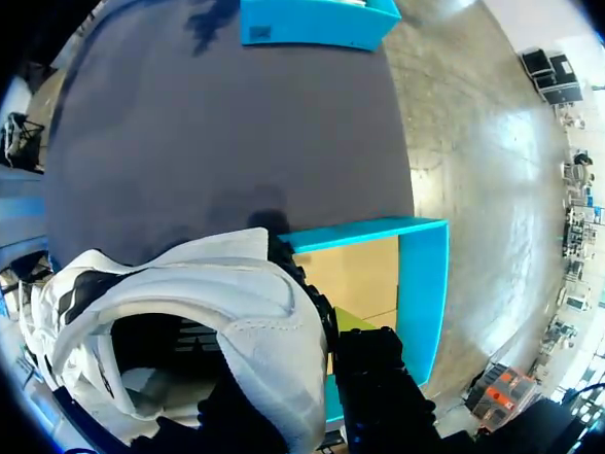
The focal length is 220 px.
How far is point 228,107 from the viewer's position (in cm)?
34.3

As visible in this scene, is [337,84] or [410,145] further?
[410,145]

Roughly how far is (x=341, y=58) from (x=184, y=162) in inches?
15.33

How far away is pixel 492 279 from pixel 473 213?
922 mm

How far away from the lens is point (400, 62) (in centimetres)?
120.0

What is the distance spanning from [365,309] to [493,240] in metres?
2.141

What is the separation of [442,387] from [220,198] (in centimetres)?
313.9

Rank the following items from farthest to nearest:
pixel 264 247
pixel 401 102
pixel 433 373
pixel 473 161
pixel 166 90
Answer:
1. pixel 433 373
2. pixel 473 161
3. pixel 401 102
4. pixel 166 90
5. pixel 264 247

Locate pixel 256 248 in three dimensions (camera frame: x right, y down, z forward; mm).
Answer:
(-24, 11, 112)

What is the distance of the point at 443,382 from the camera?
1.715m

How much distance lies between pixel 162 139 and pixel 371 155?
0.416 metres

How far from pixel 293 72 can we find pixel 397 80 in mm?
1350

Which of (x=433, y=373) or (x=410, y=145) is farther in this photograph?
(x=433, y=373)

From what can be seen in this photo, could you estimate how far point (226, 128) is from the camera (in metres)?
0.348

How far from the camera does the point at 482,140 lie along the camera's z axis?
1.422 metres

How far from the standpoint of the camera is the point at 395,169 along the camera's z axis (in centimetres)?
41.5

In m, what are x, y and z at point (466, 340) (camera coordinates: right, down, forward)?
(1.827, 1.293, 1.672)

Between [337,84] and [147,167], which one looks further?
[337,84]

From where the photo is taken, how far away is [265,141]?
0.364 meters

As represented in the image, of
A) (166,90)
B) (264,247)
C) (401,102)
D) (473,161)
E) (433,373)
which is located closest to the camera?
(264,247)

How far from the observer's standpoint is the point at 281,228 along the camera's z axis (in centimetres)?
38.6

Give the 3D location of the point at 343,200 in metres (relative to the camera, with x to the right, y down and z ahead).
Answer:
(0.076, -0.051, 0.401)

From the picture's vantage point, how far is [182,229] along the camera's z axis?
0.354 m
